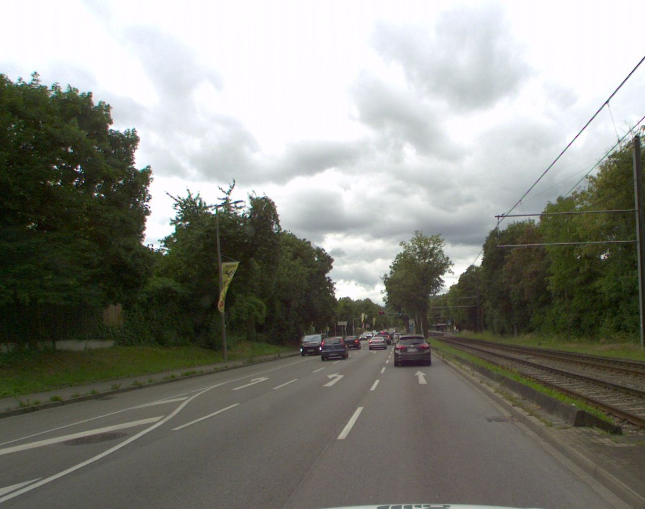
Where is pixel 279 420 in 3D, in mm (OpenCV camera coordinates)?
(-758, 2993, 8329)

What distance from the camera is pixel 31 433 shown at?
933cm

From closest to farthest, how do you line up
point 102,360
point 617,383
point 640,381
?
1. point 617,383
2. point 640,381
3. point 102,360

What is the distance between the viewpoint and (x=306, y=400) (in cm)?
1090

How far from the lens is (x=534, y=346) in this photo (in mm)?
35331

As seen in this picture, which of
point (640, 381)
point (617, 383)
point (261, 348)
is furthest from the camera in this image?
point (261, 348)

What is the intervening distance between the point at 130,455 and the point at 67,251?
14.8 metres

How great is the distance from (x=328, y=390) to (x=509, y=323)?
53.7 metres

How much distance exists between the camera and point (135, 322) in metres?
29.4

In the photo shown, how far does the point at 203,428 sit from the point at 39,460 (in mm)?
2240

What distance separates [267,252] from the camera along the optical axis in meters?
35.6

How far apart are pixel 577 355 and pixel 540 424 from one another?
65.6 feet

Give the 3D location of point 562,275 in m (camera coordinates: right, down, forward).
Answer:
(17.96, 1.34, 31.98)

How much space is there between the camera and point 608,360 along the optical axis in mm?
18934

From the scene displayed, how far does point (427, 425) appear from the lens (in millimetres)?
7104

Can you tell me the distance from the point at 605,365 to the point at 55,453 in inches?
680

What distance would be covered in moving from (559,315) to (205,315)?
30089 mm

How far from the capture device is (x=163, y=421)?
910 cm

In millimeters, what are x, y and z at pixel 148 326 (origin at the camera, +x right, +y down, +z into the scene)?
(-10530, 4582, 30760)

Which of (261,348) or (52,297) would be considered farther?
(261,348)

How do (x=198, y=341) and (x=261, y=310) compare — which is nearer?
(x=198, y=341)

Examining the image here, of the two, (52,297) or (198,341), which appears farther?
(198,341)

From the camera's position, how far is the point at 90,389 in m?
17.2
